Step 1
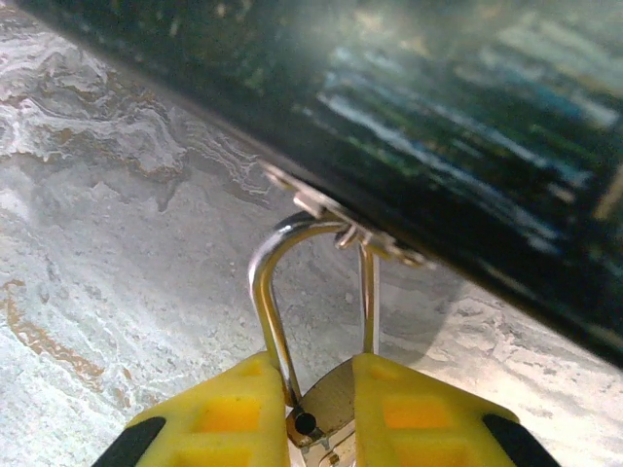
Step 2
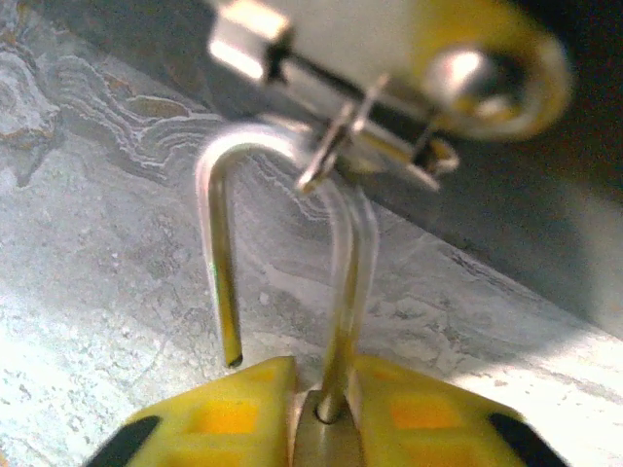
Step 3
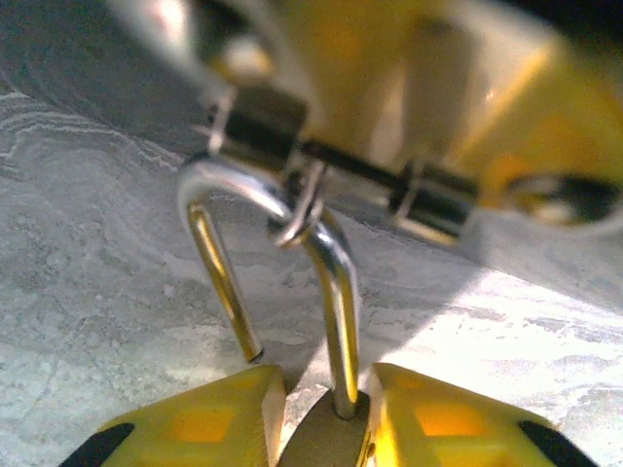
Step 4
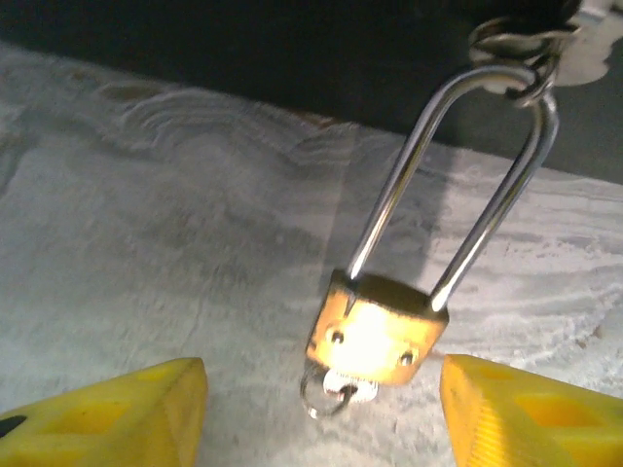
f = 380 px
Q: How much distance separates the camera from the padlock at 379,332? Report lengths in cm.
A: 9.1 centimetres
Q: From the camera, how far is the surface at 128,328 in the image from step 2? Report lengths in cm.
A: 9.8 centimetres
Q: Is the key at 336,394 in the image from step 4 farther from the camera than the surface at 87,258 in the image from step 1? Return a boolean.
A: false
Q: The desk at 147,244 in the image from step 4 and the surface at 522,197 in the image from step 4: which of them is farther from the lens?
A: the surface at 522,197 in the image from step 4
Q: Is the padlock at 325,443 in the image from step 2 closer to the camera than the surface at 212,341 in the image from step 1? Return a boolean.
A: true
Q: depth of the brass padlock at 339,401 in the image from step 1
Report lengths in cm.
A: 9.3 centimetres
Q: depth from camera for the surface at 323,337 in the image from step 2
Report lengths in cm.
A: 9.4 centimetres
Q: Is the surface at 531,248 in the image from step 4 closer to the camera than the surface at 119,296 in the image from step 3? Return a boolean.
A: false
